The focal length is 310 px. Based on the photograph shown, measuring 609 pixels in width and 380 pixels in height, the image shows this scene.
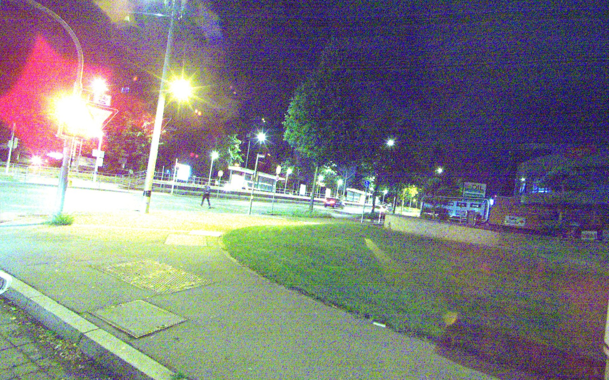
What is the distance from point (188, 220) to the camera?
12.1m

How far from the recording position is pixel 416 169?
43407 millimetres

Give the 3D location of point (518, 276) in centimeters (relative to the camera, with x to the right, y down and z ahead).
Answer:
(367, 129, 539)

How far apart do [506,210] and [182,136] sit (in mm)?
67005

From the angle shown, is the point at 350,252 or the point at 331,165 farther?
the point at 331,165

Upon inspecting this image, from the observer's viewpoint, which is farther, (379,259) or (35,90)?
(35,90)

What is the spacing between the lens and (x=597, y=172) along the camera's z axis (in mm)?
46628

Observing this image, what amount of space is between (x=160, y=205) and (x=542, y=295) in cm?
1866

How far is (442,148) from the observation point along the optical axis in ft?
200

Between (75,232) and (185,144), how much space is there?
226 feet

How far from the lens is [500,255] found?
249 inches

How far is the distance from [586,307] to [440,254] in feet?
7.33

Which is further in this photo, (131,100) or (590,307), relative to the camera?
(131,100)

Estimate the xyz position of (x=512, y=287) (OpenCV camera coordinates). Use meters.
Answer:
(3.30, 1.37, 4.99)

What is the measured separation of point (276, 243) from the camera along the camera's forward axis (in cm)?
751

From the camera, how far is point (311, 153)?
24108mm

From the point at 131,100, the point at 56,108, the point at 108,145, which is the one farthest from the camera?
the point at 131,100

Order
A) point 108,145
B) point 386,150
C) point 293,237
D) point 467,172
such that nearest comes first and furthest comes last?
1. point 293,237
2. point 386,150
3. point 108,145
4. point 467,172

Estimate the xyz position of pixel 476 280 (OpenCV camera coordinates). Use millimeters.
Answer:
(2826, 1297, 5170)

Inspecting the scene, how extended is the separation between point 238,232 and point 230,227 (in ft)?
6.34

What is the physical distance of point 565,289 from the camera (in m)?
5.03

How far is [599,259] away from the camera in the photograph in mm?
7442

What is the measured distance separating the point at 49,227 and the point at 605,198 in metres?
53.0
